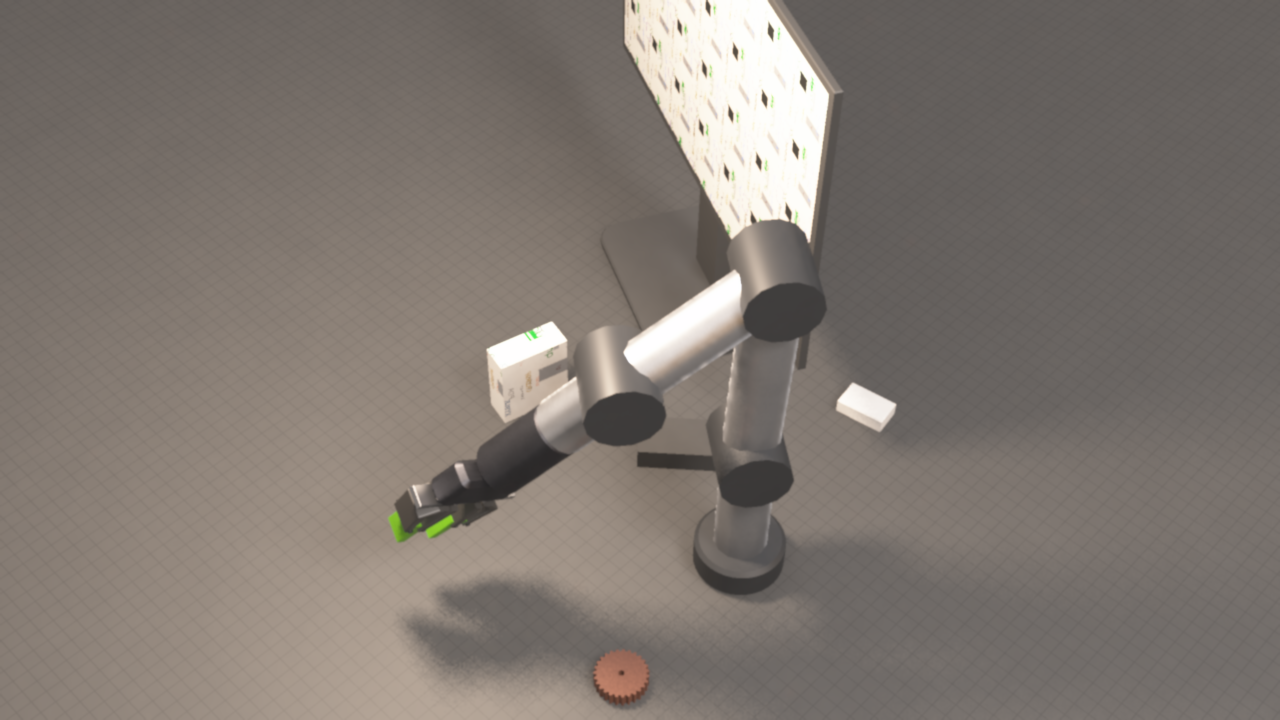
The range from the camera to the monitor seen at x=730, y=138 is 1.53m.
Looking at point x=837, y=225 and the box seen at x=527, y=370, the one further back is point x=837, y=225.
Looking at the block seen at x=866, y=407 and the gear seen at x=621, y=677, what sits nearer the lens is the gear.
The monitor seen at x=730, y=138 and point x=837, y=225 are 0.33m apart.
